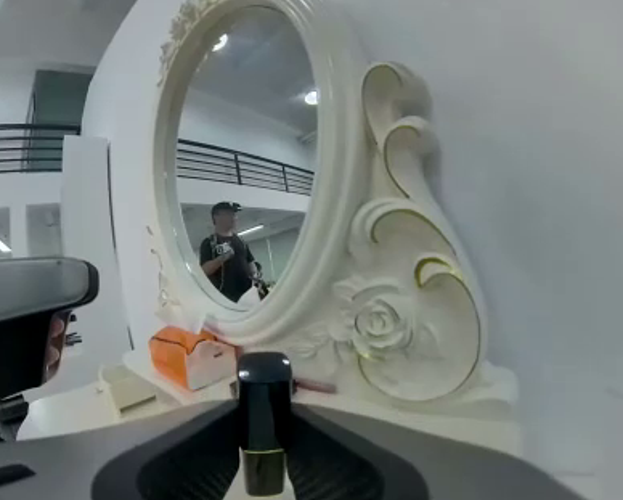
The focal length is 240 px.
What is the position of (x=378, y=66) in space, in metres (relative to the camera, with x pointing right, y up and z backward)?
(0.060, 0.153, -0.183)

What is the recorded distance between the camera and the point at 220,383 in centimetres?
29.3

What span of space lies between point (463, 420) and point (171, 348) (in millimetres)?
376

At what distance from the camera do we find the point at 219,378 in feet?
0.990

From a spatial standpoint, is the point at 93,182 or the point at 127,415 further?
the point at 93,182

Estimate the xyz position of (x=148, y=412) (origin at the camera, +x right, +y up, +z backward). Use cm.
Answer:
(-30.2, -30.6, -33.2)

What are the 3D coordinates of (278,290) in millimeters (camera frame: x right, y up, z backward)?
(-37, -46, -271)

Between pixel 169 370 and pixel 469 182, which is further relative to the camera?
pixel 169 370

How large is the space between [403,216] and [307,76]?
0.212 meters

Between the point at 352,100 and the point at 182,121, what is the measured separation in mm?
468

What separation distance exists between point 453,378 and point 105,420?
1.827ft

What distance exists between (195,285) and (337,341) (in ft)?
1.061

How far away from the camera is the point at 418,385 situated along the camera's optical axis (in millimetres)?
193

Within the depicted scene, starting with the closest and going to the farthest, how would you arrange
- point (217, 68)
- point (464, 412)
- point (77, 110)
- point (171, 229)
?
point (464, 412) → point (217, 68) → point (171, 229) → point (77, 110)

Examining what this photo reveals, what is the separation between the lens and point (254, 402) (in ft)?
0.289

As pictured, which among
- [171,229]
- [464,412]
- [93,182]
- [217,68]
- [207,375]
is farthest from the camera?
[93,182]

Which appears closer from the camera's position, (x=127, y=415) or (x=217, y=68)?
(x=127, y=415)

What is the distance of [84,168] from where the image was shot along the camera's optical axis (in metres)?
0.860

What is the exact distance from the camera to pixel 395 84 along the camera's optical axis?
0.186 m

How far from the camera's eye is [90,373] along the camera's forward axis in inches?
31.13

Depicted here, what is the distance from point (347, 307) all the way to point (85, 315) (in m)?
1.265

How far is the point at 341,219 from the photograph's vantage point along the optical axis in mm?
220

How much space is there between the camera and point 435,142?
190mm
